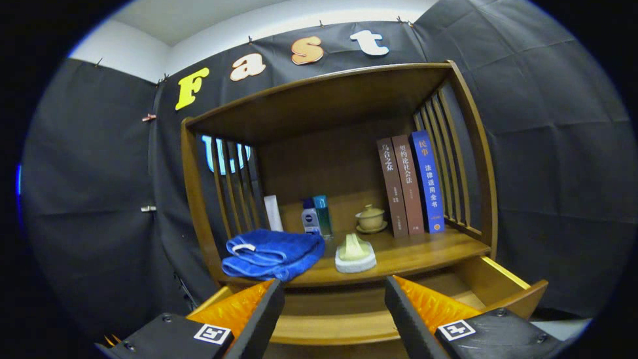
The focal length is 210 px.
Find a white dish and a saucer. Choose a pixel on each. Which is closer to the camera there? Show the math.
White dish: pixel (354, 255), depth ≈ 35.6 cm
Saucer: pixel (371, 231), depth ≈ 56.9 cm
Depths: 35.6 < 56.9
Closer to the camera: white dish
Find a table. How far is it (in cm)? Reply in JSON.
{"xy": [426, 253], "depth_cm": 35.9}
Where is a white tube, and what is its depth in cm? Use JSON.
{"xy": [273, 213], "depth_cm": 61.4}
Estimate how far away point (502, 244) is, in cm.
73.6
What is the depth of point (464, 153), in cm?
91.5
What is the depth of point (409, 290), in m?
0.115
